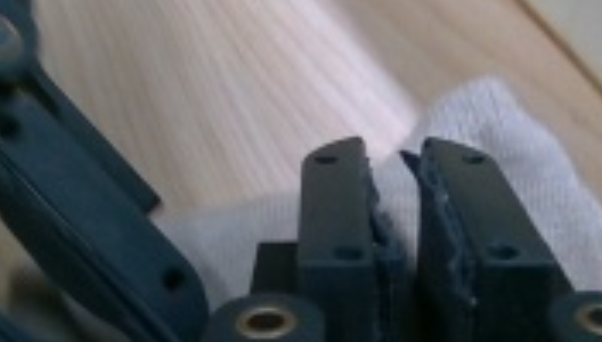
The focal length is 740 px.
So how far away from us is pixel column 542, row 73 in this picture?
about 16.6 cm
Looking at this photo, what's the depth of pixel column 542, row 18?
about 17.5 cm
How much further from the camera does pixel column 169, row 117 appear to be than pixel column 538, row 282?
about 8.9 cm
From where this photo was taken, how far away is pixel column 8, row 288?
about 13.5 cm
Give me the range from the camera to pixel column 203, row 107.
about 16.0 cm
